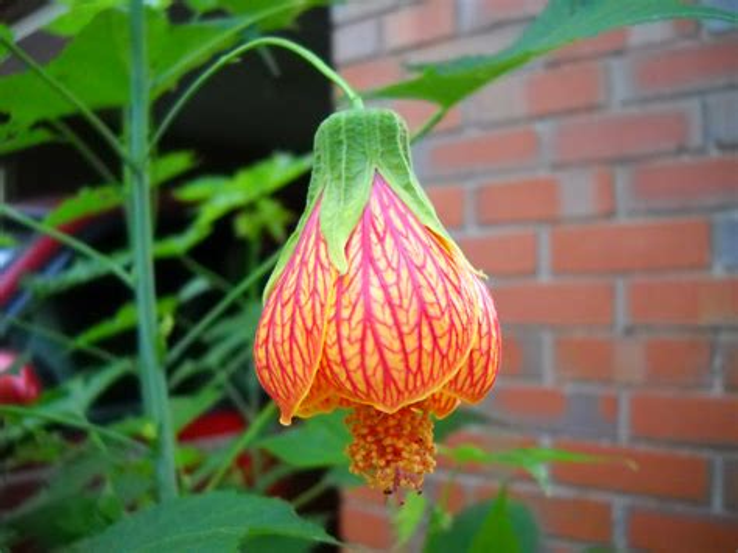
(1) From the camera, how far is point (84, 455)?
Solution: 11 inches.
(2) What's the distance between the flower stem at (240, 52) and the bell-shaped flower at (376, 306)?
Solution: 2 inches.
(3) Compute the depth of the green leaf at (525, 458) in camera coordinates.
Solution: 10 inches.
